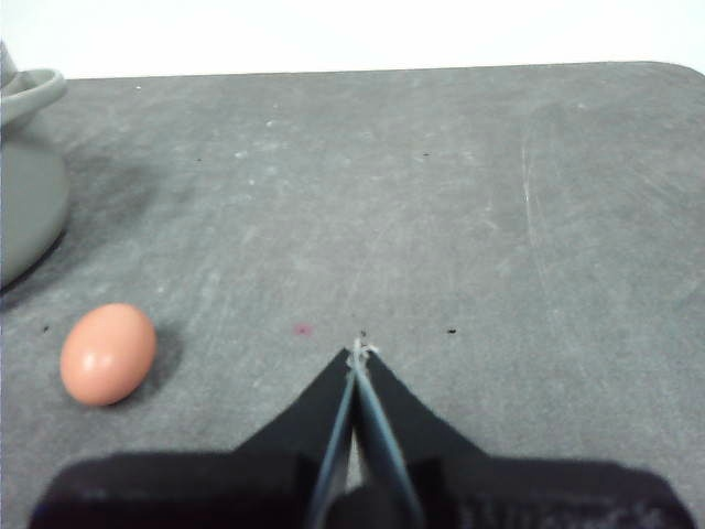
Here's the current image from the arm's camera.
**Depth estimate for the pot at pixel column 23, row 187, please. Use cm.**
31.7

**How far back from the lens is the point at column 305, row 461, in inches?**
2.5

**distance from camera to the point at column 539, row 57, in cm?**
69.1

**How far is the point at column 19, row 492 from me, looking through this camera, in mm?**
221

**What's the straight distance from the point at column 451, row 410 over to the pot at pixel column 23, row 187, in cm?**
29.4

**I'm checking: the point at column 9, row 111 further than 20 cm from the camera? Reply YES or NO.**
YES

